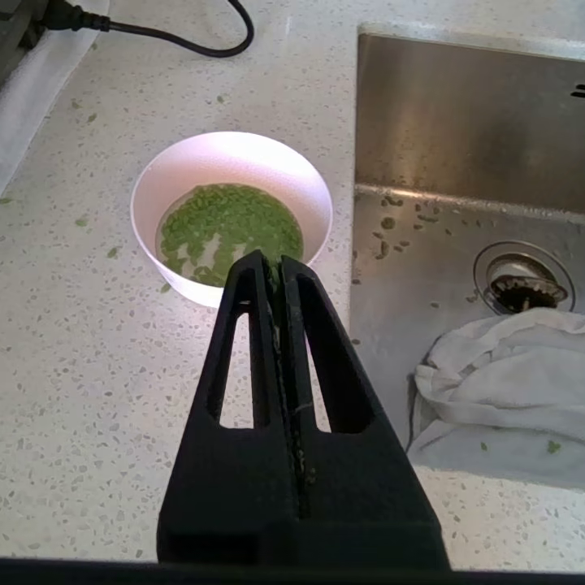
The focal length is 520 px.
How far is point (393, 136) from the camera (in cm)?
57.3
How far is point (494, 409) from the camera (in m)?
0.507
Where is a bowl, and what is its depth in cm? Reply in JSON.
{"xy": [218, 157], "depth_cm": 33.5}
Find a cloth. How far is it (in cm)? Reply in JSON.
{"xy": [573, 400], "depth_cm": 52.8}
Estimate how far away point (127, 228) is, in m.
0.361
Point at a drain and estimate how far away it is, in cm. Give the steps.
Position in the image: (522, 281)
Opposite edges: (474, 279), (567, 274)
Apparent size = √((567 − 474)² + (279 − 274)²) = 93 px
Actual size ≈ 11.4 cm
Depth = focal length × actual size ÷ apparent size = 520 × 11.4 ÷ 93 = 63.7 cm
